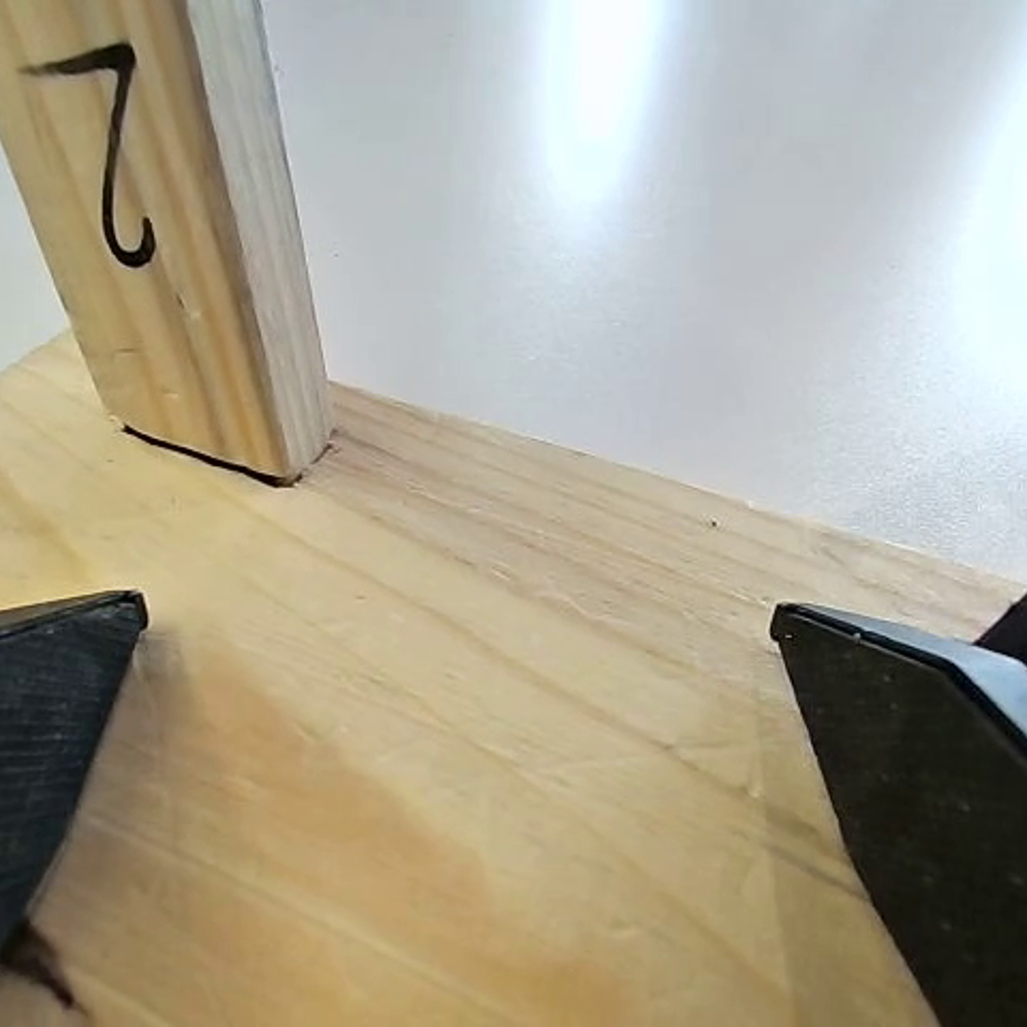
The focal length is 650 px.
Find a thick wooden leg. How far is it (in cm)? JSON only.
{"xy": [135, 112], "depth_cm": 10.0}
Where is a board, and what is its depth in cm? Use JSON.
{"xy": [454, 758], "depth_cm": 9.5}
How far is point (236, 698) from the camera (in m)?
0.101
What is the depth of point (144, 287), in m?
0.115
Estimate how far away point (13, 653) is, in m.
0.073
